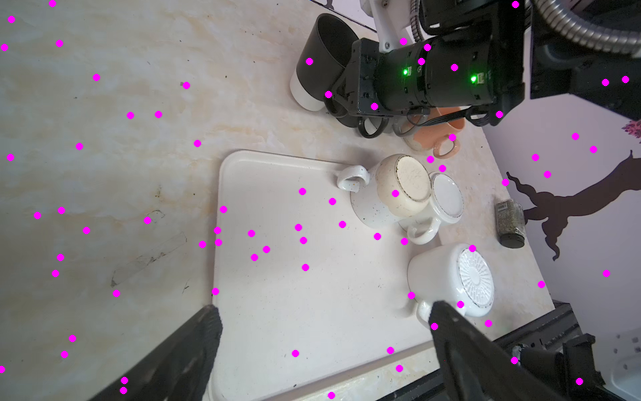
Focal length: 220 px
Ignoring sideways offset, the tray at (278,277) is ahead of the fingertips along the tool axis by 14.1 centimeters.
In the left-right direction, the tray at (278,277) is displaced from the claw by 5.4 centimeters to the left.
